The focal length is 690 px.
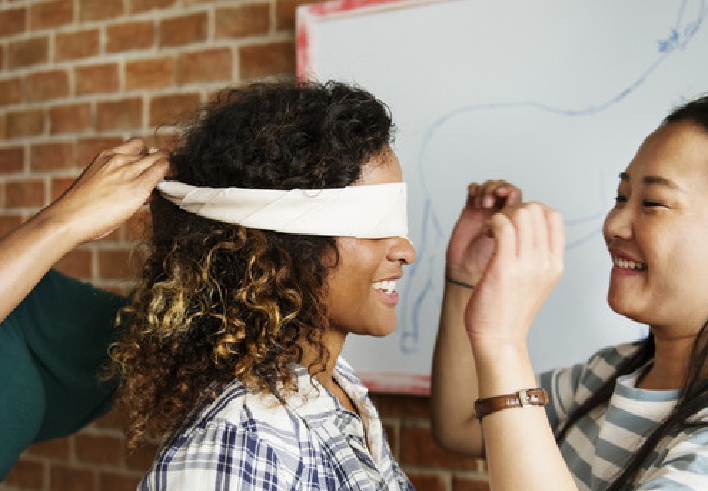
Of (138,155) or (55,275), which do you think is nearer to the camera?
(138,155)

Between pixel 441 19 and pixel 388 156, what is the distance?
551 mm

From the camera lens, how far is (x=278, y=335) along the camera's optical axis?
0.99 meters

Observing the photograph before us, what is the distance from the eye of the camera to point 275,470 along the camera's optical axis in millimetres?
833

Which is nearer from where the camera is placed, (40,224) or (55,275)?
(40,224)

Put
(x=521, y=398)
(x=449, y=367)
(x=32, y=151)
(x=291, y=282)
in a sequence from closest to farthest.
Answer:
(x=521, y=398) < (x=291, y=282) < (x=449, y=367) < (x=32, y=151)

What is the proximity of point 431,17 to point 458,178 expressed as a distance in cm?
35

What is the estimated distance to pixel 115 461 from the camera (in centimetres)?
190

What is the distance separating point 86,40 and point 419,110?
1055 millimetres

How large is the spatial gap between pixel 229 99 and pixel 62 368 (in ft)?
2.24

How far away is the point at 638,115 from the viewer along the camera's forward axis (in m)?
1.36

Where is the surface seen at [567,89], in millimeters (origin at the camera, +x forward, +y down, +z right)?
(1404, -312, 427)

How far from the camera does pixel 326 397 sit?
100 cm

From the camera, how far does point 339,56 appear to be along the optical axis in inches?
63.1

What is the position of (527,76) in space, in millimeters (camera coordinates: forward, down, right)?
(1434, -346, 354)

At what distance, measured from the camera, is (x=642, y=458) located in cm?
95

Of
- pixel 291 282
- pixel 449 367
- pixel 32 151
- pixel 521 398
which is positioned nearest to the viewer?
pixel 521 398

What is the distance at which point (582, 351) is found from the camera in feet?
4.62

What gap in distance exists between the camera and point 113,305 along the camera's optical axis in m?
1.47

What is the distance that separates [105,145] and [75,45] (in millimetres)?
318

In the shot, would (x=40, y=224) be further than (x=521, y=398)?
Yes

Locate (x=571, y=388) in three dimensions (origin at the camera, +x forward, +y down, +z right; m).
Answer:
(1.29, 0.27, 0.41)

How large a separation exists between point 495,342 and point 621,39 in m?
0.79
